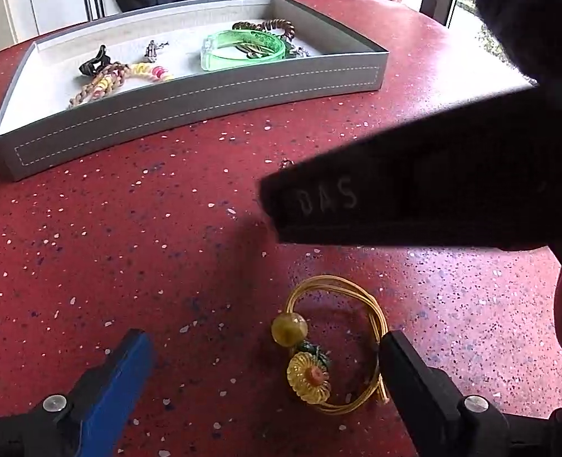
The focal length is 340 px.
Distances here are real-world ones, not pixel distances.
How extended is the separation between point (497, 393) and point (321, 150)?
167mm

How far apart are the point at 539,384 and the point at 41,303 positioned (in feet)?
0.795

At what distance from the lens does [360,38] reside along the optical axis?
266mm

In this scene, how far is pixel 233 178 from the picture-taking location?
0.609 ft

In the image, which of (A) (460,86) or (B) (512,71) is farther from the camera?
(B) (512,71)

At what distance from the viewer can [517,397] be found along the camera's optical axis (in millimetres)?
117

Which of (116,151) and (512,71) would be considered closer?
(116,151)

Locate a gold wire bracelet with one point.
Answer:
(334, 351)

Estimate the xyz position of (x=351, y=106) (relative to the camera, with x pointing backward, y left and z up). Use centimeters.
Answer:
(-24.6, -5.4, 9.2)

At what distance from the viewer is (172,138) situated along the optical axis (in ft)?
0.674

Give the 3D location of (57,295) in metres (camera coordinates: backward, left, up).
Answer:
(-0.132, 0.103, -0.030)

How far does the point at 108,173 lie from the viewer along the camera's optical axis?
18.3cm

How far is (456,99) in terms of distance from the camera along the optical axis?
0.933 ft

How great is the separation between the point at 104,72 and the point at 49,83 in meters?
0.083

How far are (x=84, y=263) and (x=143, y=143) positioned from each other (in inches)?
3.60

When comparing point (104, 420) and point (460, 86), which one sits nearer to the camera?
point (104, 420)

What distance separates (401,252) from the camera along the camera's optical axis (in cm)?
16.4

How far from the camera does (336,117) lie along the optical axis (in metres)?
0.234
